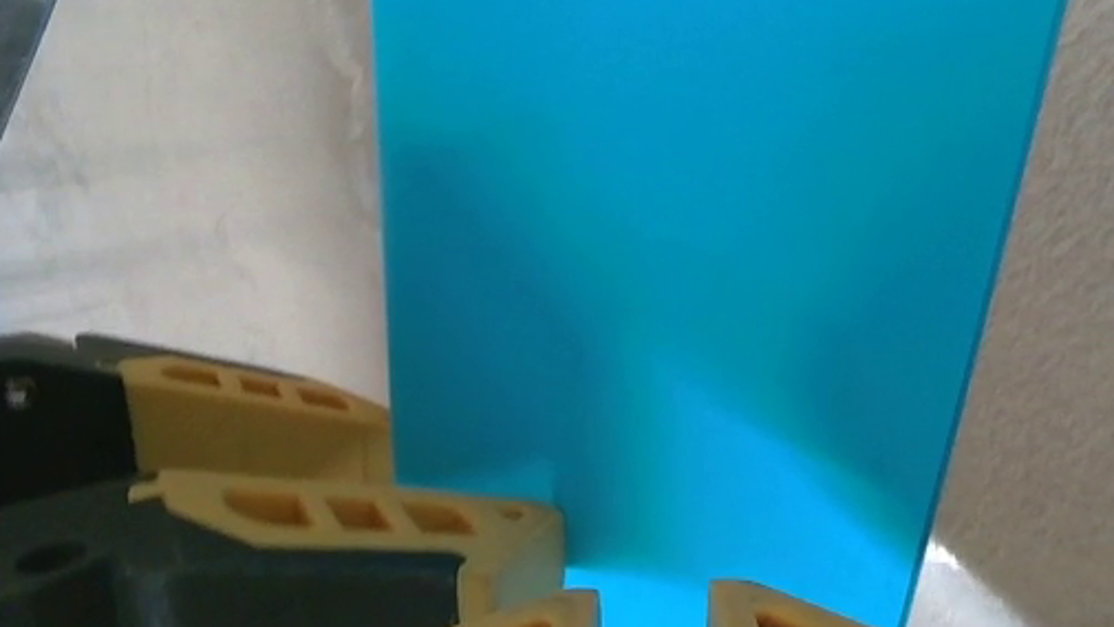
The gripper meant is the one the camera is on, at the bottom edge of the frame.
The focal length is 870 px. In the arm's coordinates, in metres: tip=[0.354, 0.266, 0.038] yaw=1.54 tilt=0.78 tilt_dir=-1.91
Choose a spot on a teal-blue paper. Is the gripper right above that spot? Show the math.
Teal-blue paper: at (715, 38)
Where the gripper would land: (795, 537)
Error right in the image: about -0.011 m
Error up in the image: about 0.062 m
Image right, in the arm's axes = (cos(yaw), sin(yaw)) = (cos(1.54), sin(1.54)) = (0.031, 1.000)
Image up, in the arm's axes = (-sin(yaw), cos(yaw)) = (-1.000, 0.031)
Move = error right * image right + error up * image up = -0.011 * (0.031, 1.000) + 0.062 * (-1.000, 0.031) = (-0.062, -0.009) m
Target = tip + move = (0.354, 0.266) + (-0.062, -0.009) = (0.292, 0.257) m
Distance to move = sqrt((-0.062)^2 + (-0.009)^2) = 0.063 m
Lined up (within 0.02 m)? 0.063 >= 0.02, so no
